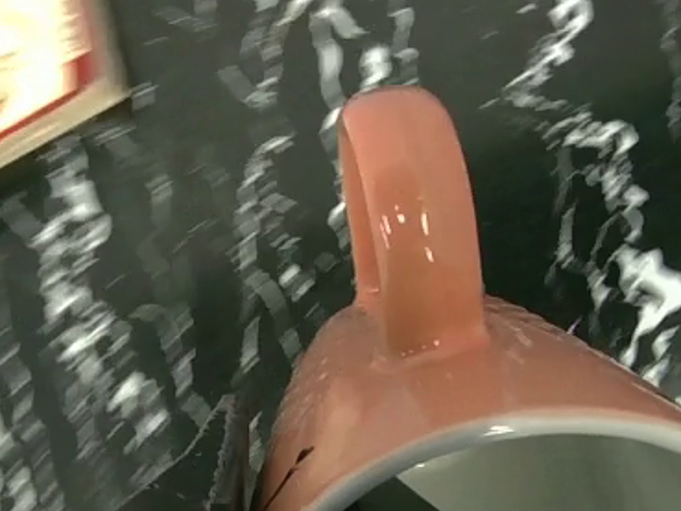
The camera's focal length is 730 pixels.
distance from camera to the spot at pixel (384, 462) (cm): 8.7
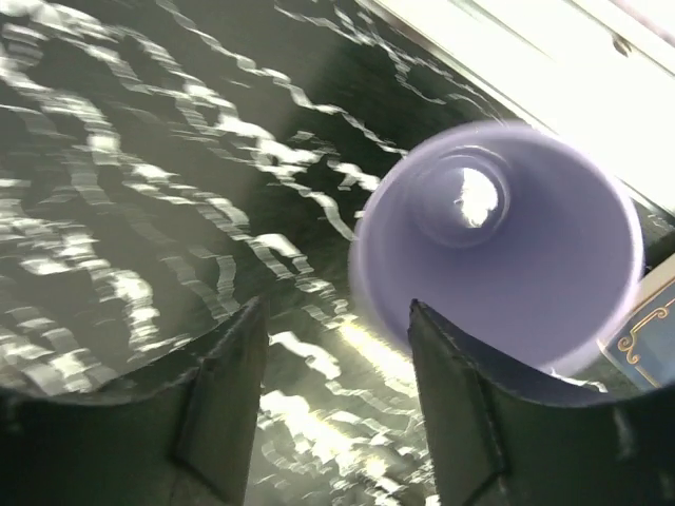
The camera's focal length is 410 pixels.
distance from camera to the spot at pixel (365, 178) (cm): 26.0
